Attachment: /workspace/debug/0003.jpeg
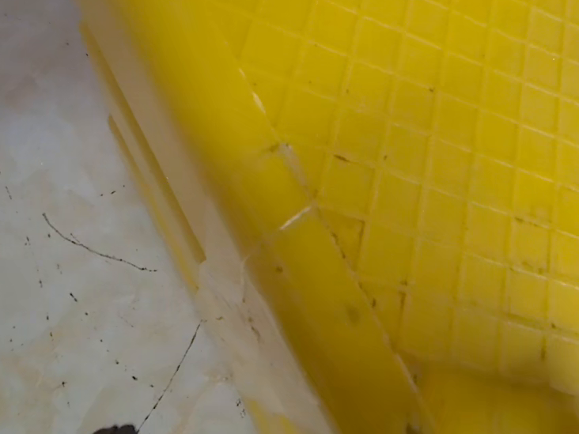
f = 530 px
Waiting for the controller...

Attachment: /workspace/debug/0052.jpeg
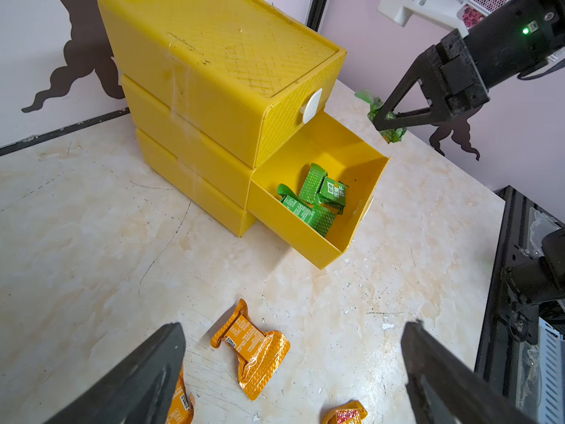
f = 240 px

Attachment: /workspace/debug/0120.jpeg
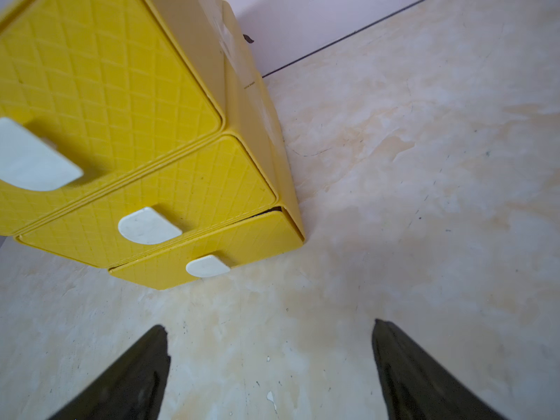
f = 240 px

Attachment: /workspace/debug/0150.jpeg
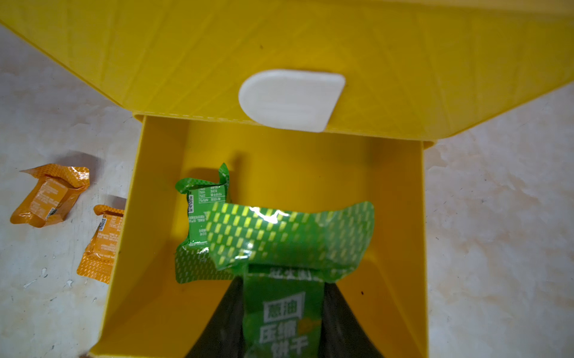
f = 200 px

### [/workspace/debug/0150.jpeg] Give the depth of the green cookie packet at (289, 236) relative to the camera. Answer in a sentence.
It's roughly 7.5 centimetres from the lens.

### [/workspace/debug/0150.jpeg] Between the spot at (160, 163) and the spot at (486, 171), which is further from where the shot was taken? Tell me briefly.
the spot at (486, 171)

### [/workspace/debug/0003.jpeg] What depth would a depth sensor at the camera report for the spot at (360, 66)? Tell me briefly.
10.2 centimetres, roughly.

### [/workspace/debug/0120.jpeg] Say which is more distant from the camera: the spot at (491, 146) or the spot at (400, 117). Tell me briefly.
The spot at (400, 117).

